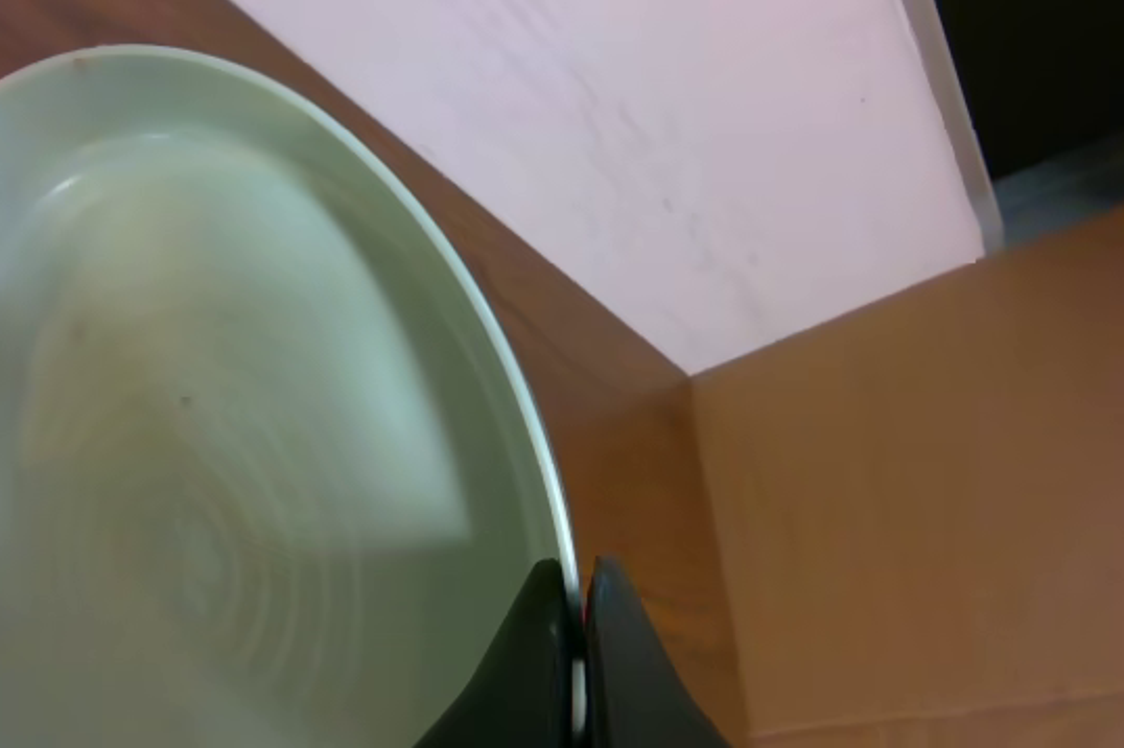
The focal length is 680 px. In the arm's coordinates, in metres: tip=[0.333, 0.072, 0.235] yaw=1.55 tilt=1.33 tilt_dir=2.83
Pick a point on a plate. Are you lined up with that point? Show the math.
Plate: at (178, 414)
Going straight down, the gripper lands at: (295, 711)
Error right in the image ≈ -0.044 m
Error up in the image ≈ 0.041 m
Image right, in the arm's axes = (cos(yaw), sin(yaw)) = (cos(1.55), sin(1.55)) = (0.021, 1.000)
Image up, in the arm's axes = (-sin(yaw), cos(yaw)) = (-1.000, 0.021)
Move = error right × image right + error up × image up = -0.044 × (0.021, 1.000) + 0.041 × (-1.000, 0.021) = (-0.042, -0.043) m
Goal = tip + move = (0.333, 0.072) + (-0.042, -0.043) = (0.291, 0.029) m
Length of the move = √((-0.042)² + (-0.043)²) = 0.060 m
Lined up (within 0.02 m)? 0.060 ≥ 0.02, so no
